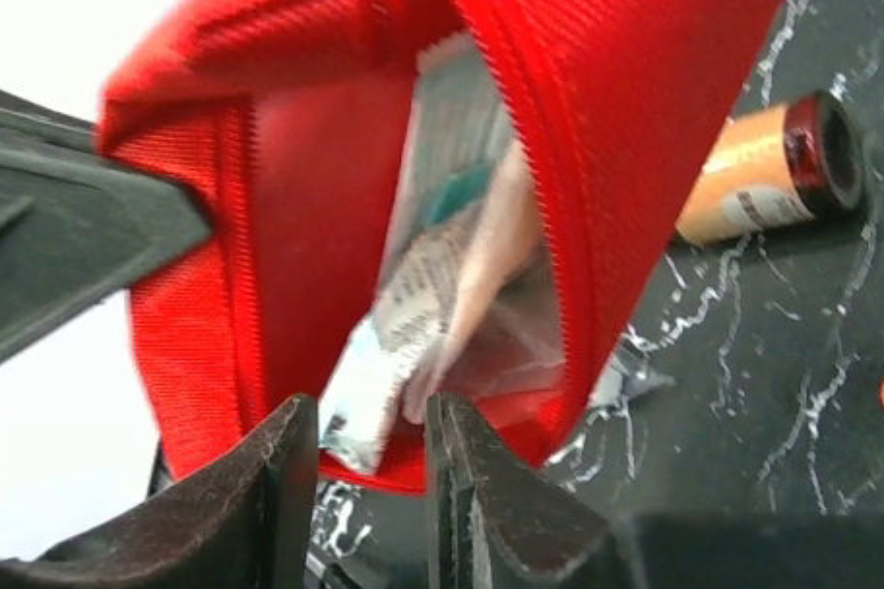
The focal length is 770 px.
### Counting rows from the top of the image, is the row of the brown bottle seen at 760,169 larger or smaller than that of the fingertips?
smaller

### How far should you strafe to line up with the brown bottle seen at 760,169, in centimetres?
13.5 centimetres to the right

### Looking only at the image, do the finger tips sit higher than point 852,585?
yes

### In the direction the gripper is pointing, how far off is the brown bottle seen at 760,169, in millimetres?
131 millimetres

